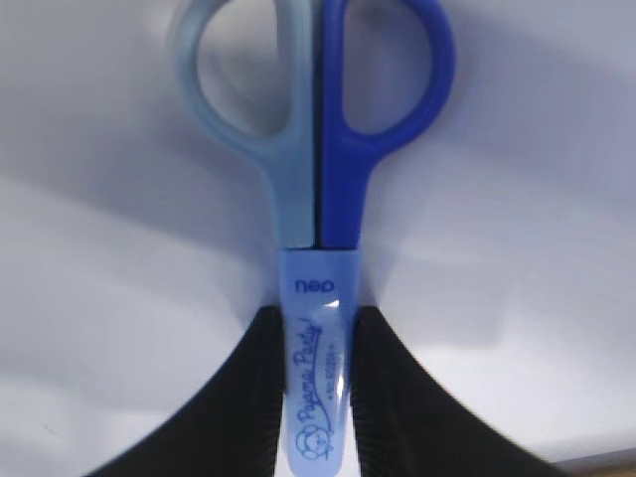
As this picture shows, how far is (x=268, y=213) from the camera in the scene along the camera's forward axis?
10.9 centimetres

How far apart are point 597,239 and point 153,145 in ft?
0.331

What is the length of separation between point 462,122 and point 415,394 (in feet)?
0.182

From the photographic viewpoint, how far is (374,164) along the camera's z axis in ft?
0.327

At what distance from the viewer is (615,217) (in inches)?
4.33

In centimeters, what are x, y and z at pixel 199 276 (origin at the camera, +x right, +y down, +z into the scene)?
(-2.8, 1.3, 11.5)

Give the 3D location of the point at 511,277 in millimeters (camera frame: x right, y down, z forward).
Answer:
(45, 14, 115)

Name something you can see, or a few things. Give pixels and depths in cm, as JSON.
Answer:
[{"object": "blue scissors", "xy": [316, 229], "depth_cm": 10.5}]

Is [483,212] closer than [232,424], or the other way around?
[232,424]

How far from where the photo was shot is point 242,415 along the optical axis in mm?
75

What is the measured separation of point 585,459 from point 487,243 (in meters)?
0.073

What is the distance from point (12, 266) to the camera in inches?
4.49

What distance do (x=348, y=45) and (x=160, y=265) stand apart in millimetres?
65

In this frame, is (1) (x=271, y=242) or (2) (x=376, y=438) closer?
(2) (x=376, y=438)

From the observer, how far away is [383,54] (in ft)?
0.313

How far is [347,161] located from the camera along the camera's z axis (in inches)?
3.82

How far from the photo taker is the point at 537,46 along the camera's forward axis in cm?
9.7
